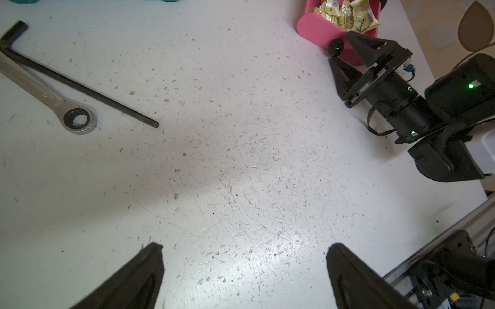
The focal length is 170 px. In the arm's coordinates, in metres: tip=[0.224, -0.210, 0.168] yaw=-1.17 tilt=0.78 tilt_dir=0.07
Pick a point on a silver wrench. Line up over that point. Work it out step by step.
Silver wrench: at (77, 120)
Spot straight below the gripper: (212, 222)
Error right in the picture ≈ -0.173 m
Error up in the picture ≈ 0.120 m
Picture right, in the arm's axes = (cos(yaw), sin(yaw)) = (cos(-1.17), sin(-1.17)) = (0.390, -0.921)
Picture up, in the arm's axes = (-sin(yaw), cos(yaw)) = (0.921, 0.390)
Move = error right · picture right + error up · picture up = -0.173 · (0.390, -0.921) + 0.120 · (0.921, 0.390) = (0.043, 0.206) m
Target = tip + move = (0.224, -0.210) + (0.043, 0.206) = (0.267, -0.004) m
Length of the move = √(0.043² + 0.206²) = 0.210 m
Lined up to begin with (within 0.02 m)? 0.210 ≥ 0.02, so no
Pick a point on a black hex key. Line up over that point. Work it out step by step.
Black hex key: at (80, 85)
Spot straight below the gripper: (212, 222)
Error right in the picture ≈ -0.174 m
Error up in the picture ≈ 0.161 m
Picture right, in the arm's axes = (cos(yaw), sin(yaw)) = (cos(-1.17), sin(-1.17)) = (0.390, -0.921)
Picture up, in the arm's axes = (-sin(yaw), cos(yaw)) = (0.921, 0.390)
Move = error right · picture right + error up · picture up = -0.174 · (0.390, -0.921) + 0.161 · (0.921, 0.390) = (0.080, 0.223) m
Target = tip + move = (0.224, -0.210) + (0.080, 0.223) = (0.304, 0.013) m
Length of the move = √(0.080² + 0.223²) = 0.237 m
Lined up to begin with (within 0.02 m)? 0.237 ≥ 0.02, so no
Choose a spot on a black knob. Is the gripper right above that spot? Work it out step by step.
Black knob: at (336, 48)
Spot straight below the gripper: (212, 222)
Error right in the picture ≈ 0.226 m
Error up in the picture ≈ 0.304 m
Picture right, in the arm's axes = (cos(yaw), sin(yaw)) = (cos(-1.17), sin(-1.17)) = (0.390, -0.921)
Picture up, in the arm's axes = (-sin(yaw), cos(yaw)) = (0.921, 0.390)
Move = error right · picture right + error up · picture up = 0.226 · (0.390, -0.921) + 0.304 · (0.921, 0.390) = (0.368, -0.090) m
Target = tip + move = (0.224, -0.210) + (0.368, -0.090) = (0.592, -0.300) m
Length of the move = √(0.368² + (-0.090)²) = 0.379 m
Lined up (within 0.02 m)? 0.379 ≥ 0.02, so no
